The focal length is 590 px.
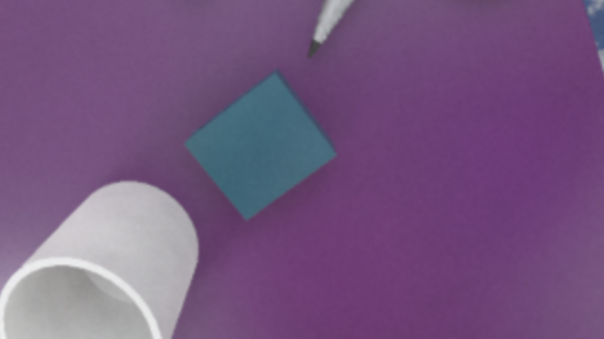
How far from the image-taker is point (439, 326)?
0.34 metres

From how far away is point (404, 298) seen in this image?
0.33 meters

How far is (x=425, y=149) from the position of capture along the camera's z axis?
0.31m

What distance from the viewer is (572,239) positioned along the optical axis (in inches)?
12.80

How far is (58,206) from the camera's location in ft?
1.04

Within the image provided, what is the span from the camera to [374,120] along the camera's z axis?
306 mm

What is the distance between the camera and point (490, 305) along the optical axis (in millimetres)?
336

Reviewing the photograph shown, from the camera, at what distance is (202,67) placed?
0.30m

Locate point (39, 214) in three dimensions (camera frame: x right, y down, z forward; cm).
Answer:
(-15.1, 2.3, 31.8)
